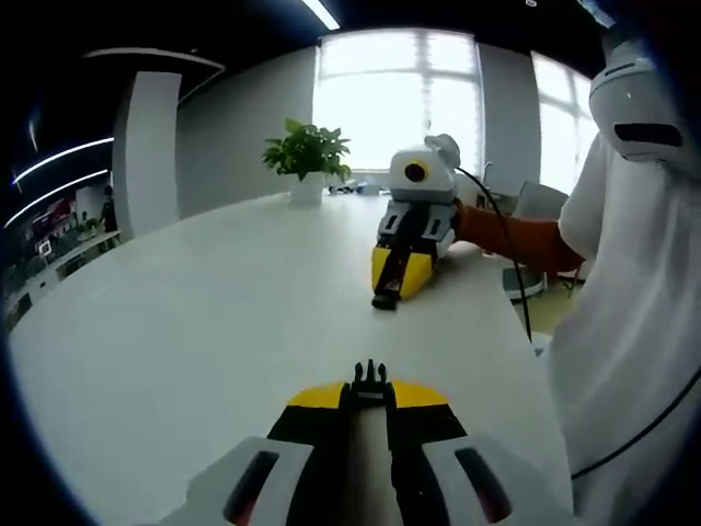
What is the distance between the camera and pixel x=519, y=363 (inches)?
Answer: 5.3
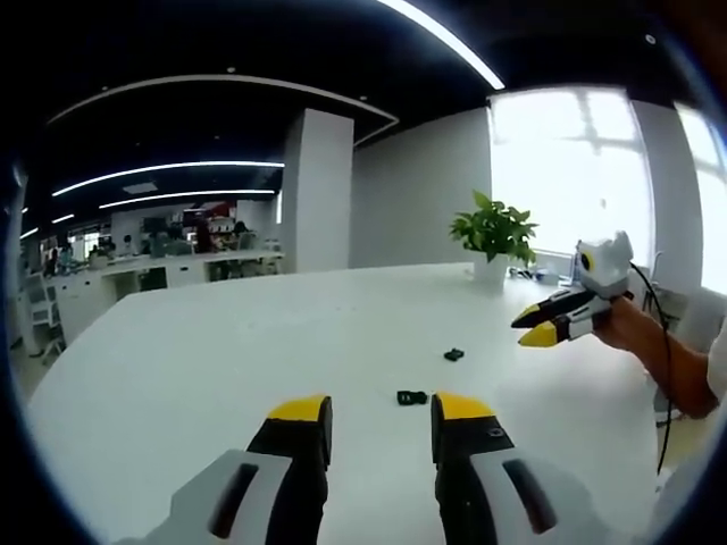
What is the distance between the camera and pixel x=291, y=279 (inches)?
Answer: 31.7
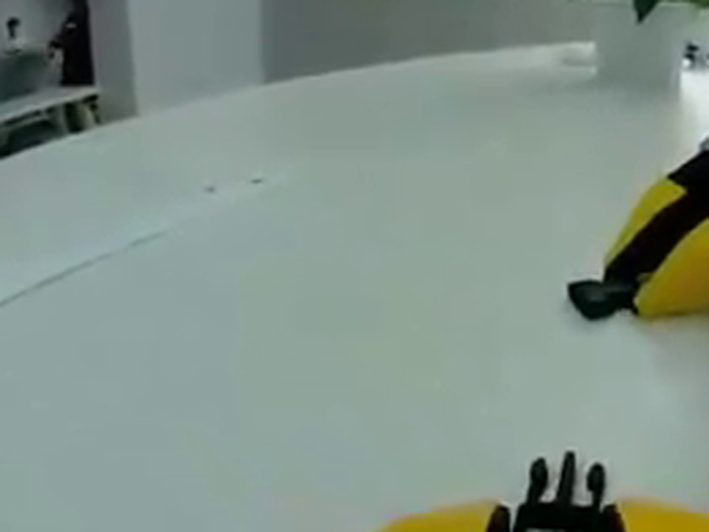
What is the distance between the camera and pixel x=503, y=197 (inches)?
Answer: 12.3
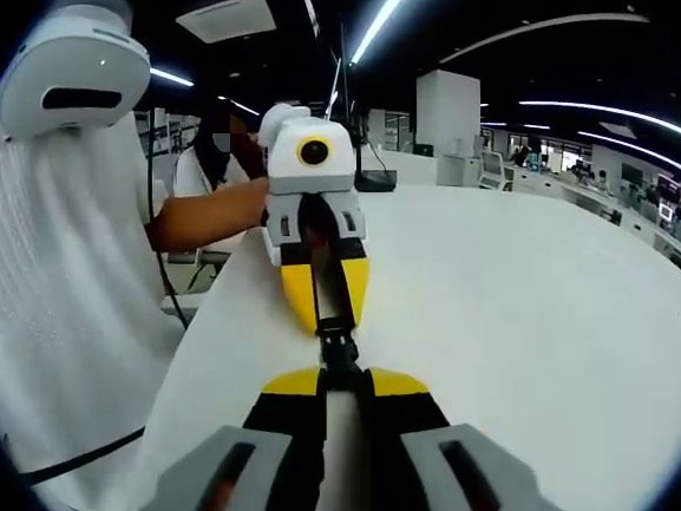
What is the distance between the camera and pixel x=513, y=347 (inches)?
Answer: 5.4
